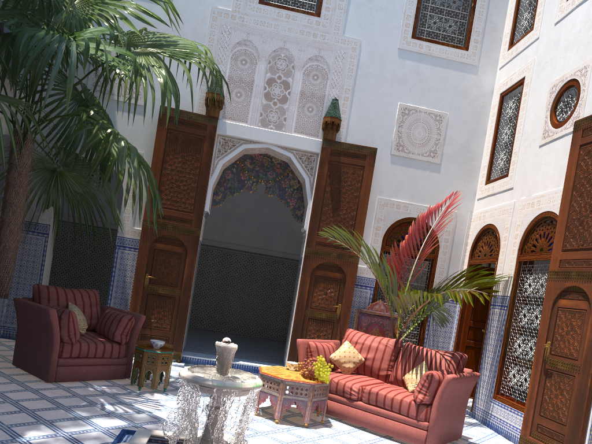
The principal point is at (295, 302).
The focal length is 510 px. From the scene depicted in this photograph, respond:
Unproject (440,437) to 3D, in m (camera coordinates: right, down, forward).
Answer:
(1.02, 0.96, 3.56)

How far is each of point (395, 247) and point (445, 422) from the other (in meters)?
1.73

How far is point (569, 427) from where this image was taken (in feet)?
11.2

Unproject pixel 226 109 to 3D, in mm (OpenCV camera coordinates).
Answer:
(-706, -1967, 5176)

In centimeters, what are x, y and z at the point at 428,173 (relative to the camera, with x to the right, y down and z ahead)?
(143, -138, 545)

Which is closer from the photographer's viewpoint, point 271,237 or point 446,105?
point 446,105

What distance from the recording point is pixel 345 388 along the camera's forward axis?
3.89 metres

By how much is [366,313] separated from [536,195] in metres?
1.95

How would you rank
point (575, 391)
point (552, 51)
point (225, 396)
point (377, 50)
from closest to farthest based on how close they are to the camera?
point (225, 396), point (575, 391), point (552, 51), point (377, 50)

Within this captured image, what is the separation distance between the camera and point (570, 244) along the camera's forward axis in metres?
3.65

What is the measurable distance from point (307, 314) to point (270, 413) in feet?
5.45

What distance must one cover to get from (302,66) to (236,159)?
1162 mm

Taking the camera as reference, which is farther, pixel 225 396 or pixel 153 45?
pixel 153 45

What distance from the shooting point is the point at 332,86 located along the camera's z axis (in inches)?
208

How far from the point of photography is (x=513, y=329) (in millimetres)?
4498

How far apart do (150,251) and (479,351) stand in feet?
11.8

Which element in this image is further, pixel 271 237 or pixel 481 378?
pixel 271 237

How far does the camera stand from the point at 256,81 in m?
5.20

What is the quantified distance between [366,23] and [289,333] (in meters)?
3.35

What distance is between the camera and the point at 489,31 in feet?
17.9

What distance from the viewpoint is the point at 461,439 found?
3996mm

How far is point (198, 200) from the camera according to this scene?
5106 mm

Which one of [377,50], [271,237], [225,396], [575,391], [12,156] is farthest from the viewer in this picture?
[271,237]
